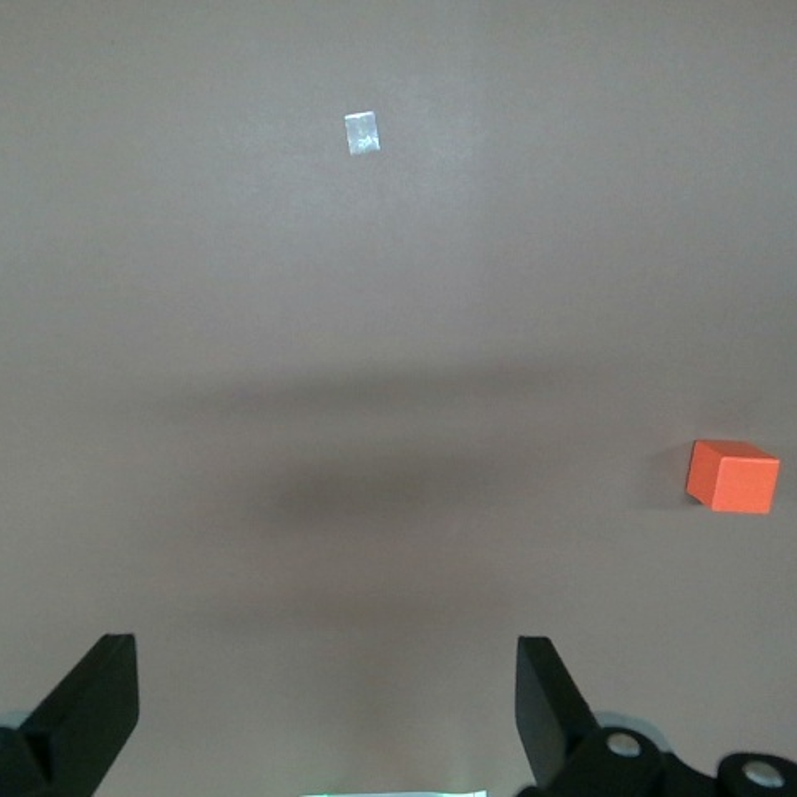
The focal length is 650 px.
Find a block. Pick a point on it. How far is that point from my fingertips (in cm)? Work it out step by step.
Where the fingertips would meet: pixel (330, 649), depth: about 16.4 cm
Block: pixel (733, 477), depth: about 53.3 cm
Ahead = object depth - fingertip depth = 53.3 - 16.4 = 36.9 cm
Right of the fingertips: about 31.2 cm
Down from the fingertips: about -0.3 cm
Straight-line distance = sqrt(ahead^2 + right^2 + down^2) = sqrt(36.9^2 + 31.2^2 + (-0.3)^2) = 48.3 cm
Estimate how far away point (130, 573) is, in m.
0.604
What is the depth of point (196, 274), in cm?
53.9
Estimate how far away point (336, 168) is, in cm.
51.9
